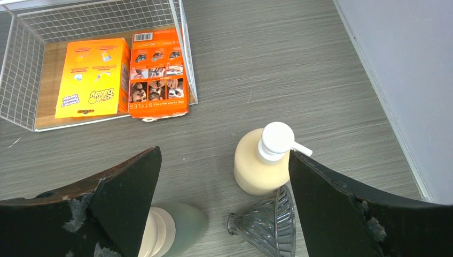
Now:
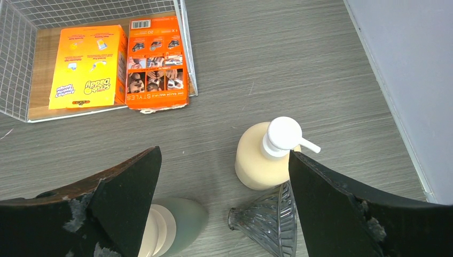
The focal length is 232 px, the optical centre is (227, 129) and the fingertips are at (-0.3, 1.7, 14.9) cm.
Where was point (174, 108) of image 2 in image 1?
[175, 116]
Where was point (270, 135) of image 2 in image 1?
[264, 140]
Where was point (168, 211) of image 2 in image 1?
[168, 214]
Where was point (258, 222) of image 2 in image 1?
[257, 226]
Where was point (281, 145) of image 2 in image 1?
[275, 149]
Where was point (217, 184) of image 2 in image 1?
[217, 190]
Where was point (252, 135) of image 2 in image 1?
[249, 141]
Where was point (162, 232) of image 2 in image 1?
[161, 233]
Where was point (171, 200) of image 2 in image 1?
[172, 204]
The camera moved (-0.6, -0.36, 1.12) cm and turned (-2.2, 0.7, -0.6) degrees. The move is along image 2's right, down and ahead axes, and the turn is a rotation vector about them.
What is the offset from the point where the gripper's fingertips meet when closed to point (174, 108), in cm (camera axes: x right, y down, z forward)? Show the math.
Match in image 1: (175, 116)
Lens distortion: small
With the camera's turn undone = (175, 116) rotated by (2.2, -0.7, 0.6) degrees = (172, 106)
Shift in x = 172 − 174 = -2 px, too small to triangulate
Estimated depth ≈ 39.1 cm
Right of the camera = (x − centre x) × depth / focal length = (174 − 227) × 39.1 / 232 = -8.9 cm
Down from the camera = (y − centre y) × depth / focal length = (108 − 129) × 39.1 / 232 = -3.5 cm
Offset = (right, down, depth) − fingertips = (-8.9, -3.5, 39.1) − (-0.3, 1.7, 14.9) = (-8.6, -5.2, 24.2) cm
Between the fingers? no
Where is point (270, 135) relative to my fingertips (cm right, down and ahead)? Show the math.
Match in image 1: (264, 140)
Lens distortion: small
With the camera's turn undone = (264, 140) rotated by (2.2, -0.7, 0.6) degrees = (261, 131)
Shift in x = 261 − 270 = -9 px, too small to triangulate
Estimated depth ≈ 19.9 cm
Right of the camera = (x − centre x) × depth / focal length = (270 − 227) × 19.9 / 232 = 3.7 cm
Down from the camera = (y − centre y) × depth / focal length = (135 − 129) × 19.9 / 232 = 0.5 cm
Offset = (right, down, depth) − fingertips = (3.7, 0.5, 19.9) − (-0.3, 1.7, 14.9) = (4.0, -1.2, 5.0) cm
Between the fingers? no
